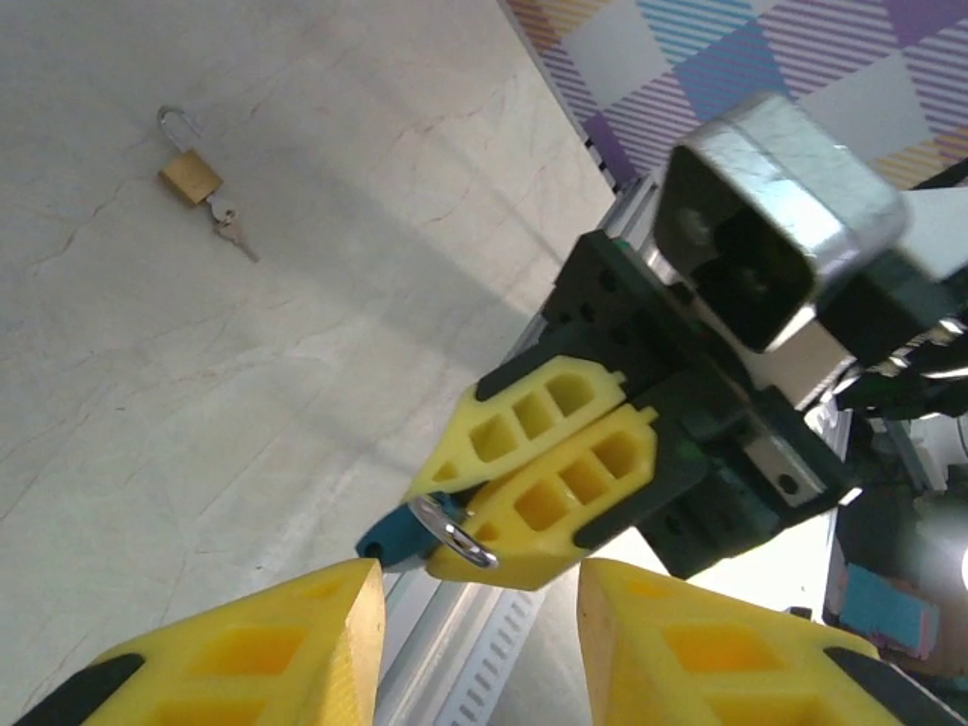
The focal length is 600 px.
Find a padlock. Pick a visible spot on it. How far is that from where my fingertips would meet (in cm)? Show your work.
Where the fingertips would meet: pixel (480, 589), depth ≈ 9.3 cm
Padlock: pixel (189, 174), depth ≈ 32.6 cm
Forward = object depth - fingertip depth = 32.6 - 9.3 = 23.3 cm
Right of the fingertips ≈ -15.9 cm
Down from the fingertips ≈ -14.0 cm
Total distance = √(forward² + right² + down²) = √(23.3² + (-15.9)² + (-14.0)²) = 31.5 cm
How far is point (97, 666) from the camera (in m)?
0.06
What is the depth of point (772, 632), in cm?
6.6
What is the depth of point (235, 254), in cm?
34.5
